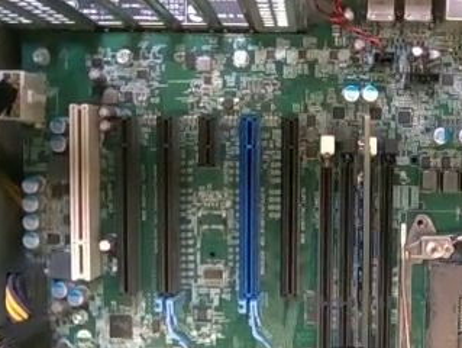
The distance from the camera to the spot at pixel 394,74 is 0.28 m.
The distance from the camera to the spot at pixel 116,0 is 0.25 m.
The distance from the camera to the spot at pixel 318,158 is 0.29 m.
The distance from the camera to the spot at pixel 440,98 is 0.28 m.
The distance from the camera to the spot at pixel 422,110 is 0.28 m.
